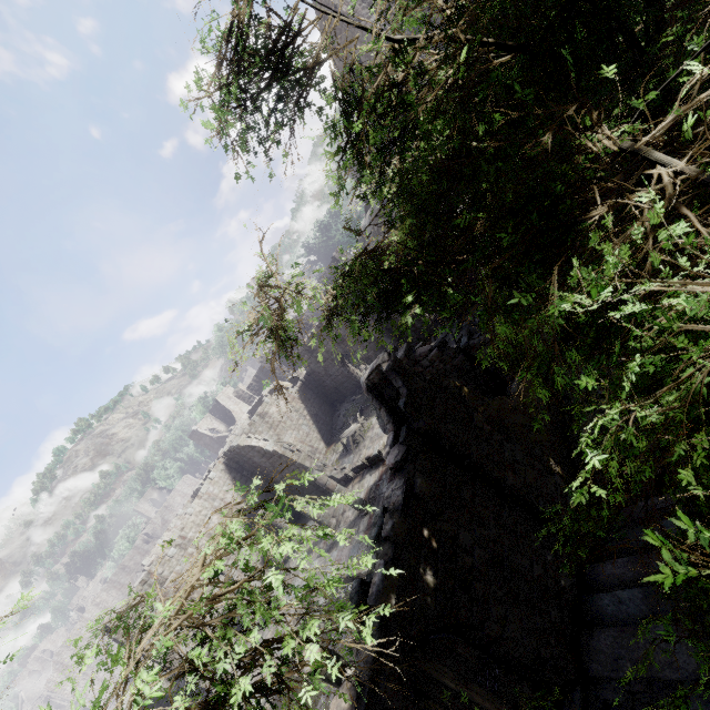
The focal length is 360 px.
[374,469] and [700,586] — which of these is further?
[374,469]

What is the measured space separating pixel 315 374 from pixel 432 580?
25.5 metres

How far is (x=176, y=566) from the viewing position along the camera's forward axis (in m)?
20.1

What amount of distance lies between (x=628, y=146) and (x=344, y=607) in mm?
3198

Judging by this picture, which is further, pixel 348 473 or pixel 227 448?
pixel 227 448

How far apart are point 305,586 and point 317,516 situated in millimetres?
18886

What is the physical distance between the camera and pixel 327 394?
32062mm

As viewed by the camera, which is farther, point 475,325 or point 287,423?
point 287,423

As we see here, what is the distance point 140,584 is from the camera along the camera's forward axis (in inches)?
742

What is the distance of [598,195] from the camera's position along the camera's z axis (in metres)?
2.36

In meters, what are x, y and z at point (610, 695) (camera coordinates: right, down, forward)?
(4.51, 5.99, 6.26)

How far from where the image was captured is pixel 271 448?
21.9m

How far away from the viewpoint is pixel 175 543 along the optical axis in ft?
67.9

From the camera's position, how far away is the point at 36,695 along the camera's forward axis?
75188 mm

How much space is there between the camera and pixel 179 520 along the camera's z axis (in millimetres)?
29594

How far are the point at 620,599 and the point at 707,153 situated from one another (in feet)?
28.6

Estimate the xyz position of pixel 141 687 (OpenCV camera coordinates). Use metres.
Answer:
(-0.98, 1.53, 1.63)

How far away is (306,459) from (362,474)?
149 inches

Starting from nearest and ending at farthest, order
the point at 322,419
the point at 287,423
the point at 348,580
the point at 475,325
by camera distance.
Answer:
the point at 475,325 < the point at 348,580 < the point at 287,423 < the point at 322,419

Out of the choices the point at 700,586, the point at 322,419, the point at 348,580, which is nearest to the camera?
the point at 700,586

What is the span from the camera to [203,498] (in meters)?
22.7

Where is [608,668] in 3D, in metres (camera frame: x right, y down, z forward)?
(4.61, 5.70, 6.45)

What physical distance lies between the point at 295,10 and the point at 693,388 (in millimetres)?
3379
